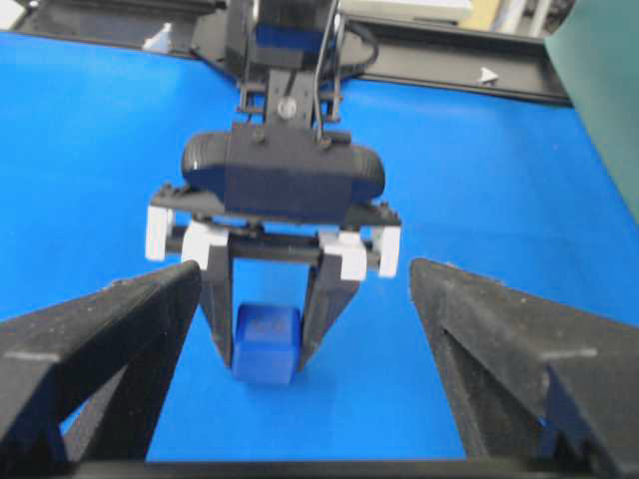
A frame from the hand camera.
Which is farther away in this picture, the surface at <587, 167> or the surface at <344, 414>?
The surface at <587, 167> is more distant.
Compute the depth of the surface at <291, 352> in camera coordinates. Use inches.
14.9 inches from the camera.
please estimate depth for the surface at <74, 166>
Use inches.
Approximately 22.3 inches.
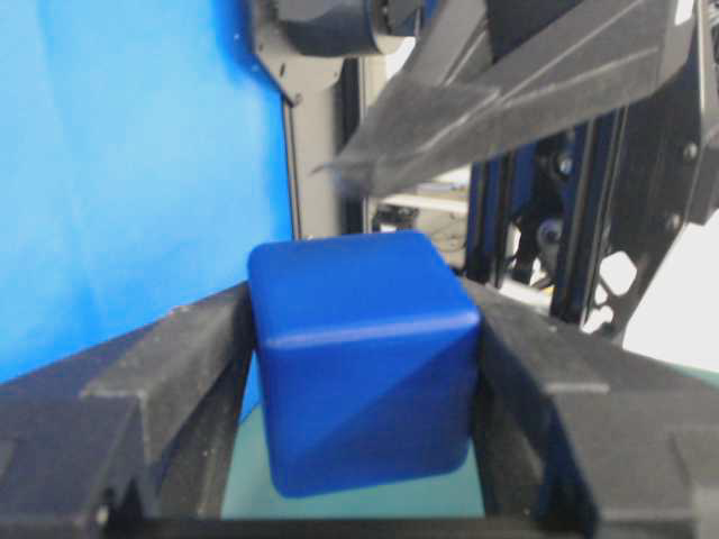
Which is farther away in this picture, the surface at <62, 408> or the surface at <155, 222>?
The surface at <155, 222> is more distant.
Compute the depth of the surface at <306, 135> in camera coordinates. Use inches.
26.7 inches from the camera.
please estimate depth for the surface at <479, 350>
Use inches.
Approximately 5.1 inches.
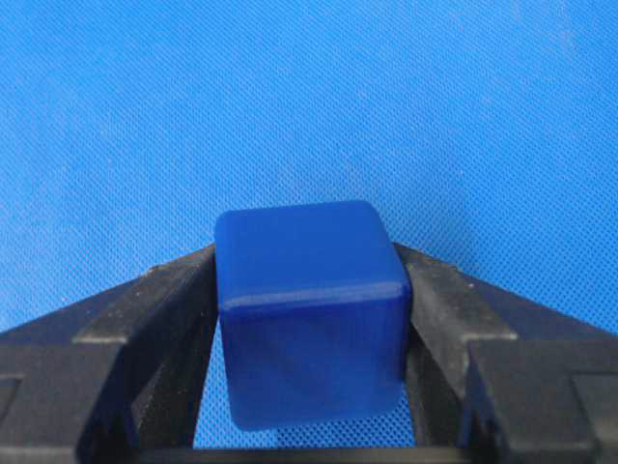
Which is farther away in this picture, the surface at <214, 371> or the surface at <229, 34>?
The surface at <229, 34> is more distant.
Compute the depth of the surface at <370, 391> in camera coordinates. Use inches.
5.3 inches from the camera.
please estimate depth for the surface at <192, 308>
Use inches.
Approximately 5.0 inches.
